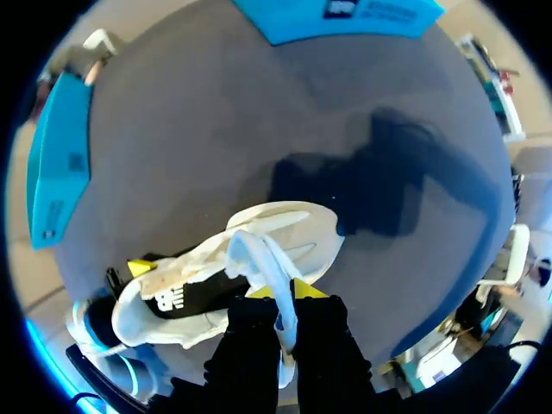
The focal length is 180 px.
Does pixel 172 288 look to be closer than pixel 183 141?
Yes

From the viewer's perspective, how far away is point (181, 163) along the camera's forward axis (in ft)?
0.66

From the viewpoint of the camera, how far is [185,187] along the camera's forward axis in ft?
0.67

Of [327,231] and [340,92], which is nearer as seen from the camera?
[327,231]

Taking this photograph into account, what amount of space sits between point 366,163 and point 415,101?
163 millimetres

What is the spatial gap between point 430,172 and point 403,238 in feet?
0.38

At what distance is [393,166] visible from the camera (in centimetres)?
21.2

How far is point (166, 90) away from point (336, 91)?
9.97 inches

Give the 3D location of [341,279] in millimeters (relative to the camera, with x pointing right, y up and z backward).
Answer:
(72, -90, -225)

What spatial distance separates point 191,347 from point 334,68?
0.52 metres

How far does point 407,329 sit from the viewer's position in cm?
24.6

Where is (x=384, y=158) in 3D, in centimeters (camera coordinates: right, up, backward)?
(12.8, 7.2, -21.0)

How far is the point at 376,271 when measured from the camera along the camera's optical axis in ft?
0.74

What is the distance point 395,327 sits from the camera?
242mm

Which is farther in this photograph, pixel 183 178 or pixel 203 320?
pixel 183 178

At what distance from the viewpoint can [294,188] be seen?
0.21m

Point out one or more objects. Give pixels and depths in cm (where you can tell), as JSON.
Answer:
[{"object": "shoe", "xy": [208, 268], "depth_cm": 17.2}, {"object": "tongue", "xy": [260, 260]}]

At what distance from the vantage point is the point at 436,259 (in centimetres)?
23.2
